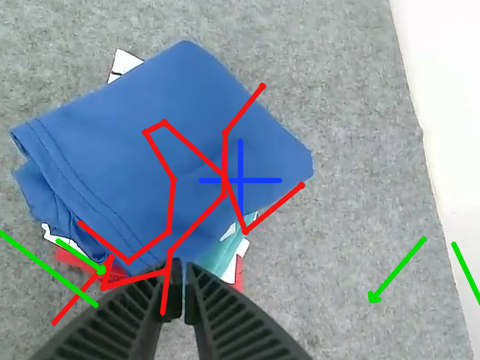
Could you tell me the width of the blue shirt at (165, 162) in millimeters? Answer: Width-wise, the blue shirt at (165, 162) comes in at 175 mm.
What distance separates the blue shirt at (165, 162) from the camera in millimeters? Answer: Measured from the camera, the blue shirt at (165, 162) is 268 mm away.
